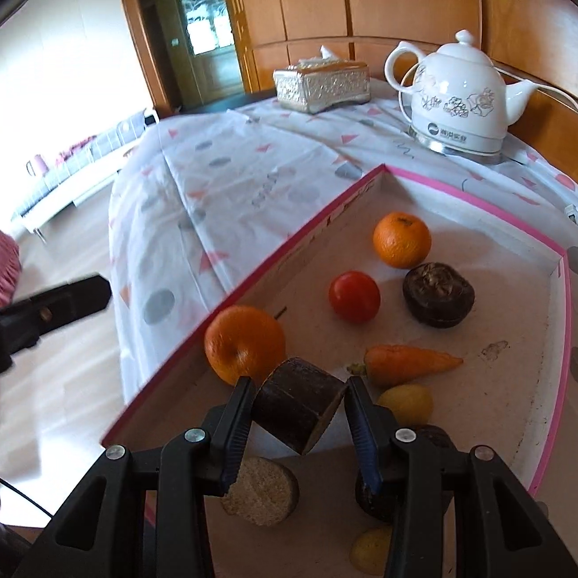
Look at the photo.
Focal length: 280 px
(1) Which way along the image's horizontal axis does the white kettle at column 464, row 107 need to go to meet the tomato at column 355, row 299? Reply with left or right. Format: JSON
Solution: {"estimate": "left"}
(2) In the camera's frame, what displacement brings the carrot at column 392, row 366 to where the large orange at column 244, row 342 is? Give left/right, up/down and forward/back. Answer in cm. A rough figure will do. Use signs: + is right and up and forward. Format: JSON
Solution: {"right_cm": -7, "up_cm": 1, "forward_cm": 0}
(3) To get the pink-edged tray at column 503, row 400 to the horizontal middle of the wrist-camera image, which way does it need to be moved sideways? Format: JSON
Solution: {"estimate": "left"}
